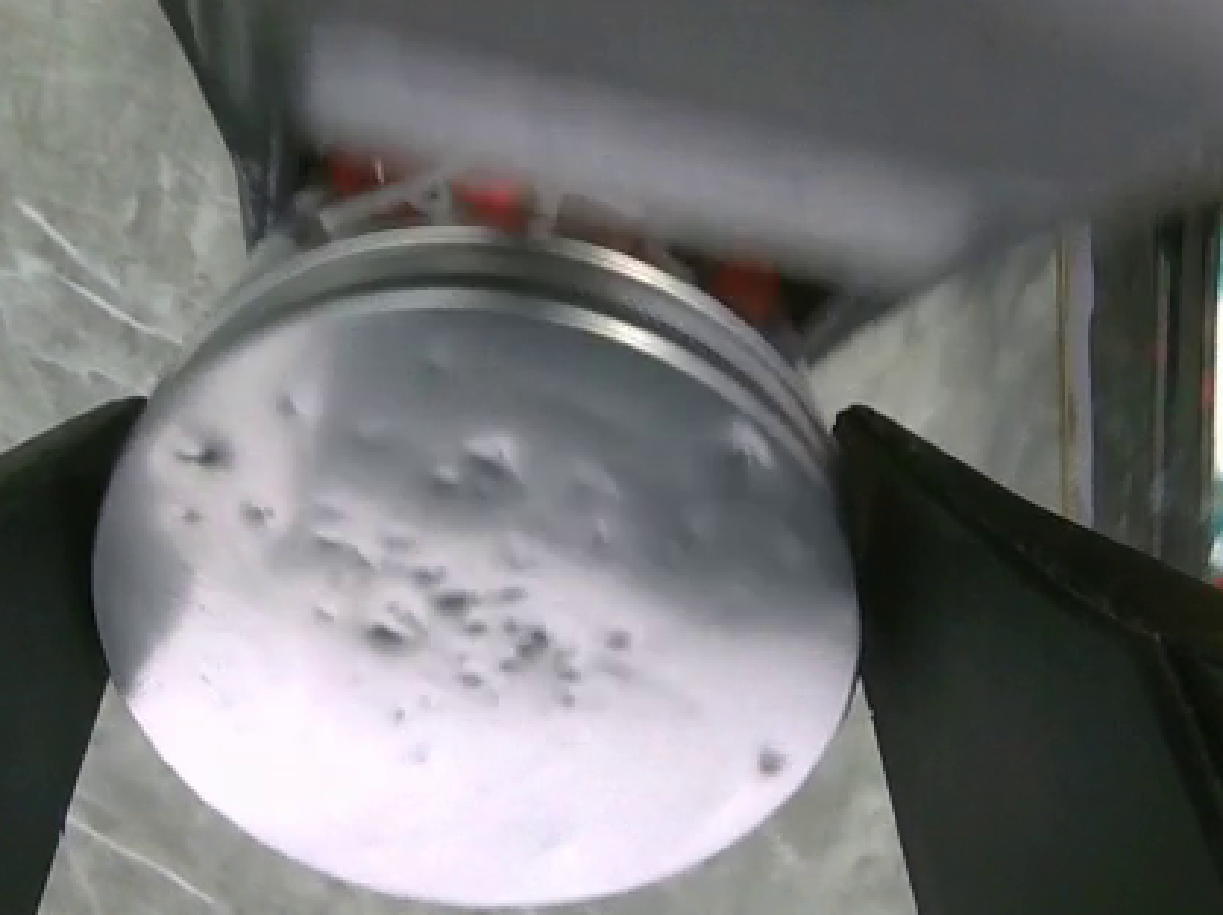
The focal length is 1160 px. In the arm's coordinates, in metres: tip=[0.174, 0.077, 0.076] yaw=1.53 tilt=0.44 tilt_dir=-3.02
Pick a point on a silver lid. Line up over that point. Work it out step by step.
Silver lid: at (476, 602)
Going straight down, the gripper lands at: (480, 432)
Error right in the image ≈ 0.003 m
Error up in the image ≈ -0.001 m
Image right, in the arm's axes = (cos(yaw), sin(yaw)) = (cos(1.53), sin(1.53)) = (0.041, 0.999)
Image up, in the arm's axes = (-sin(yaw), cos(yaw)) = (-0.999, 0.041)
Move = error right × image right + error up × image up = 0.003 × (0.041, 0.999) + (-0.001) × (-0.999, 0.041) = (0.001, 0.003) m
New position = tip + move = (0.174, 0.077) + (0.001, 0.003) = (0.175, 0.080) m
Distance to move = √(0.001² + 0.003²) = 0.003 m
Lined up to begin with (within 0.02 m)? 0.003 < 0.02, so yes
